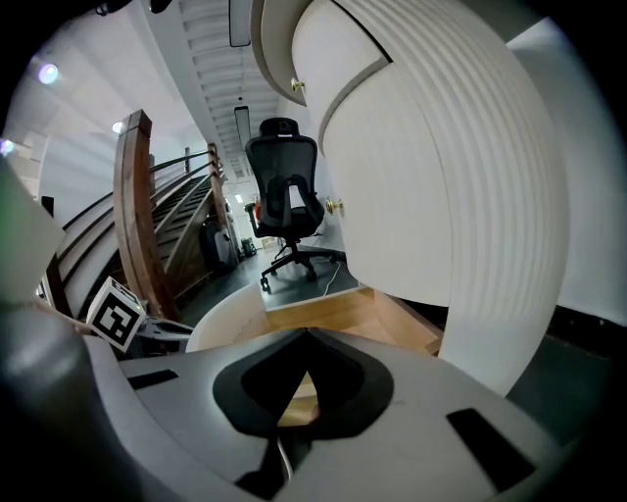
- quick q: point <208, 132> under 1.6m from the cam?
- no
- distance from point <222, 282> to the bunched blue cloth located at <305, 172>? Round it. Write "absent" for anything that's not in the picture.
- absent
- need distance point <209, 274> to point <375, 147>
Round it.
- 2.06m
